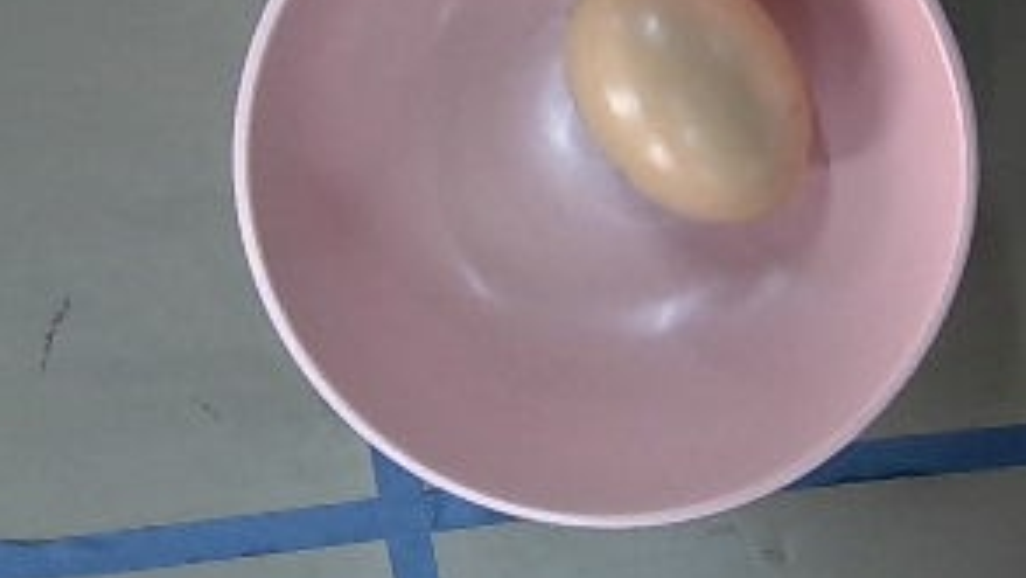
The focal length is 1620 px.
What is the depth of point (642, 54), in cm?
31.0
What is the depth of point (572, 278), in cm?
34.4
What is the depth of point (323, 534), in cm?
36.8
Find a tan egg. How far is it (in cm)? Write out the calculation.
Position in the image: (691, 96)
Edge pixels: (597, 136), (780, 34)
Size in pixels = sqrt((780 - 597)^2 + (136 - 34)^2) = 210 px
True size: about 4.1 cm
Distance = focal length * true size / size in pixels = 1620 * 4.1 / 210 = 31.6 cm
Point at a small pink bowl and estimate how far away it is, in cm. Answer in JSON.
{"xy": [583, 359], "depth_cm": 33.8}
